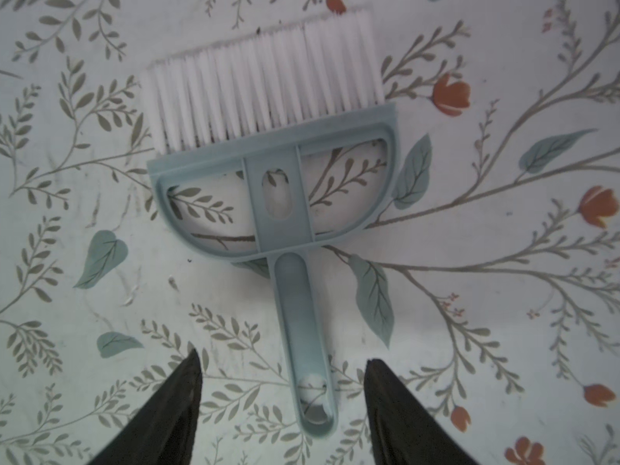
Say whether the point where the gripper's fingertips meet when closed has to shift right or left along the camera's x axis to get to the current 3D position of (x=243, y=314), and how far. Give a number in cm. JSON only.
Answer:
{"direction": "left", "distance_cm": 2.0}

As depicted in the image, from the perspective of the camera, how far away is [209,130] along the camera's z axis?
0.115 meters

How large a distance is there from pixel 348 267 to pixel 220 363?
0.241ft

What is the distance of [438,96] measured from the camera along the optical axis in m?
0.118

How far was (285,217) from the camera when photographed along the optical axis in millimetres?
118

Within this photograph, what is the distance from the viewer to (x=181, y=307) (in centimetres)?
11.8

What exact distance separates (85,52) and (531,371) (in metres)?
0.243

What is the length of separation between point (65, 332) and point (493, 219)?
205mm

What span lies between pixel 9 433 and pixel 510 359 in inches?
9.51

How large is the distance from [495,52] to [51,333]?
0.237m

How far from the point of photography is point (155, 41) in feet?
0.369

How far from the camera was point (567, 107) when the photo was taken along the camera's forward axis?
0.120 meters

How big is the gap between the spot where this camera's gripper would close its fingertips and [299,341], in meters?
0.026

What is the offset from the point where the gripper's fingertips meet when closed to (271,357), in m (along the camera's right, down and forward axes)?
(-0.007, 0.006, 0.025)

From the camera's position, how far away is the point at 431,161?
0.119 m

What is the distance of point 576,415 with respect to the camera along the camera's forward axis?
125mm

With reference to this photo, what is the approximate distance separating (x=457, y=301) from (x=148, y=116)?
159 millimetres

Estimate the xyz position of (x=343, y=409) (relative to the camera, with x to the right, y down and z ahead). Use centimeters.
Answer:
(1.4, 7.5, 12.2)

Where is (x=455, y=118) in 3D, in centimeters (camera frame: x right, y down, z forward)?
(6.2, -4.6, 11.8)

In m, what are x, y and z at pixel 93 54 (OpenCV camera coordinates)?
(-0.103, -0.079, 0.111)

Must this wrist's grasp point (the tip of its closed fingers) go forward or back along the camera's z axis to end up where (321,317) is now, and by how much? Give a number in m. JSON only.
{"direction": "forward", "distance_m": 0.025}

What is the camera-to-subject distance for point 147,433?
0.193 feet
